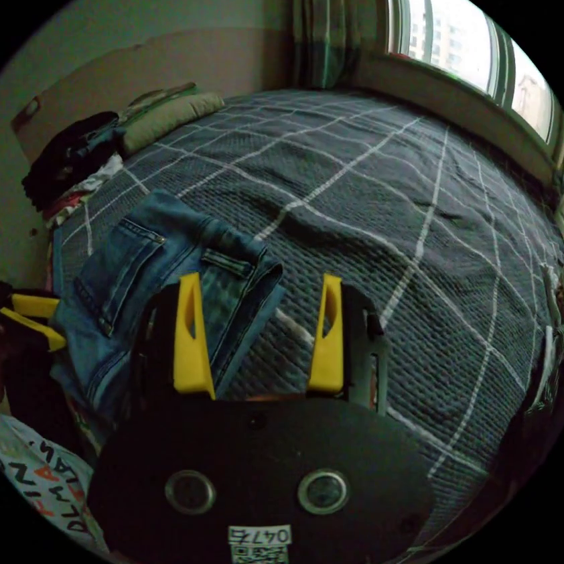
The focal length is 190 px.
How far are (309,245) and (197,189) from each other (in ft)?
1.041

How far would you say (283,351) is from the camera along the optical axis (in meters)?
0.233

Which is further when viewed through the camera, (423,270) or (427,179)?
(427,179)

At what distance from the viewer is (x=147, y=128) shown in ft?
1.906

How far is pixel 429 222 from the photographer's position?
0.357m

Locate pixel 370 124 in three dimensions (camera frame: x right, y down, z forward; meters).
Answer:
(0.435, -0.739, 0.649)

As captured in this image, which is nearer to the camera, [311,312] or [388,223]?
[311,312]

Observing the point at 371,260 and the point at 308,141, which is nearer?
the point at 371,260

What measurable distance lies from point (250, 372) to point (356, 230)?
287mm

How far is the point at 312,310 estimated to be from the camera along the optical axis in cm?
26.0

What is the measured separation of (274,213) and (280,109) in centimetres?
87.9

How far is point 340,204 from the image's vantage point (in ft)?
1.220

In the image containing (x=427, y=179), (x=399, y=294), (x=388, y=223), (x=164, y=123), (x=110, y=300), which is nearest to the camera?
(x=110, y=300)

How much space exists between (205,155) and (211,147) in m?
0.059

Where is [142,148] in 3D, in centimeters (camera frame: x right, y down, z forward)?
(-68.1, -66.1, 62.5)

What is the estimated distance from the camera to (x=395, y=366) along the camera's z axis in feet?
0.732

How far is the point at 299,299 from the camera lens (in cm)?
26.9

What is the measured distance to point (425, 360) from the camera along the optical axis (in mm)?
224

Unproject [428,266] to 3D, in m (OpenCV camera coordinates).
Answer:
(0.272, -0.026, 0.290)

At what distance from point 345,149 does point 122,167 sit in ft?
2.998

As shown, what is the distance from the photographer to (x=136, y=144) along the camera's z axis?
1.925 ft

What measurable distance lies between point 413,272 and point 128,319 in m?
0.462

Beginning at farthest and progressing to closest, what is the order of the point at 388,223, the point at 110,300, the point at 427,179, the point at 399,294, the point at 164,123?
the point at 164,123 → the point at 427,179 → the point at 388,223 → the point at 399,294 → the point at 110,300
